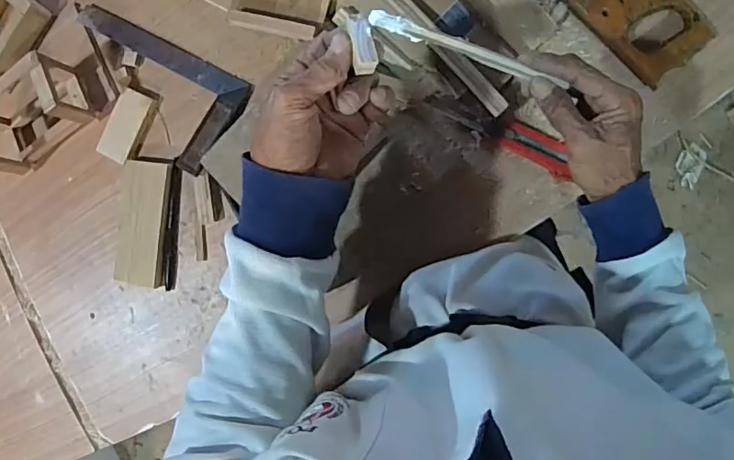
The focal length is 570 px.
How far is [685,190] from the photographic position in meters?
1.297

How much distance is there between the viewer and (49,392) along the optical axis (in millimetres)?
629

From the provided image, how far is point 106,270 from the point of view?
614mm

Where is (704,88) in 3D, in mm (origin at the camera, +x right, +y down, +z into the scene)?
(378, -145, 532)

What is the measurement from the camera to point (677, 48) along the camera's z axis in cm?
52.4

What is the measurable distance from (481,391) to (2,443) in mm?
708

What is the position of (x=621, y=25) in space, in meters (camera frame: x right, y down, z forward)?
(0.272, -0.205, 0.523)

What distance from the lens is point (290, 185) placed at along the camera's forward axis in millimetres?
363

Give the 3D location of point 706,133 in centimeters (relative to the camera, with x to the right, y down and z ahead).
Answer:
(90.1, -22.8, 128.0)

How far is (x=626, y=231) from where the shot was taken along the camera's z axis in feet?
1.276

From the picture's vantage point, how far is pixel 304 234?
1.220 feet

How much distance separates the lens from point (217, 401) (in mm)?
377

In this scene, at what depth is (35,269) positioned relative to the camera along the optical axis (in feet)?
2.058

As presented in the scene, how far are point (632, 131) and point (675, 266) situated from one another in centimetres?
11.0

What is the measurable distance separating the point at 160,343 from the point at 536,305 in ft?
1.338
